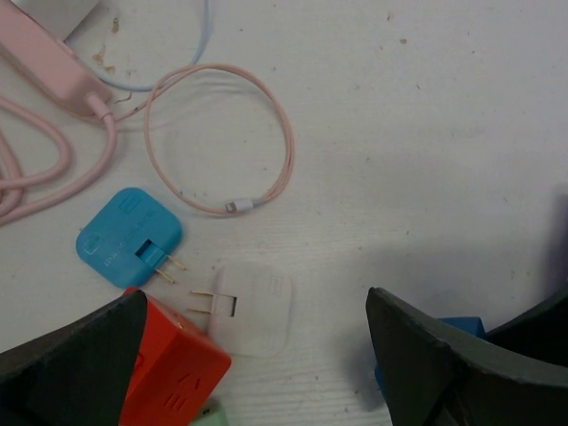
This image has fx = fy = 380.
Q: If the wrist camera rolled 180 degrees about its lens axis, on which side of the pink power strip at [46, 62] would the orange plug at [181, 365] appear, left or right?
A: left
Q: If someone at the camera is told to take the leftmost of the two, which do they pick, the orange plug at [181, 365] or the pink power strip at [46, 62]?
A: the pink power strip
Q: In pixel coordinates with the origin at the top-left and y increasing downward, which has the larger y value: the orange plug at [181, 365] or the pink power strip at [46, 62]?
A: the orange plug
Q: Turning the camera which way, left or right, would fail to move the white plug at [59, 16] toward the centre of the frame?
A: right
